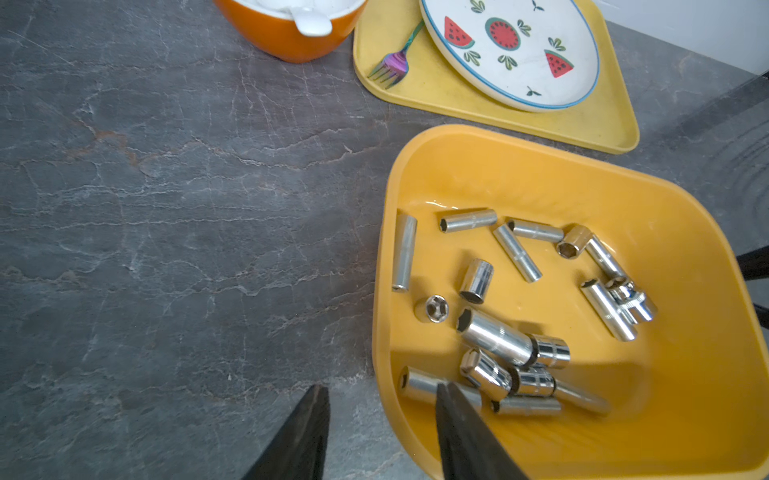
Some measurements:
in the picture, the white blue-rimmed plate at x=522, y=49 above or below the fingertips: above
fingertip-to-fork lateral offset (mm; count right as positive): 11
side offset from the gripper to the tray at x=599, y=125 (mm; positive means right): 233
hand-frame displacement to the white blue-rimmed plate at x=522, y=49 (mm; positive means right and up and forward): [147, 131, 273]
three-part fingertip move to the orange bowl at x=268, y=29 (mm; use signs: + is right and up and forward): [-70, 124, 142]
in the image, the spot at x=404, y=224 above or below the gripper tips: above
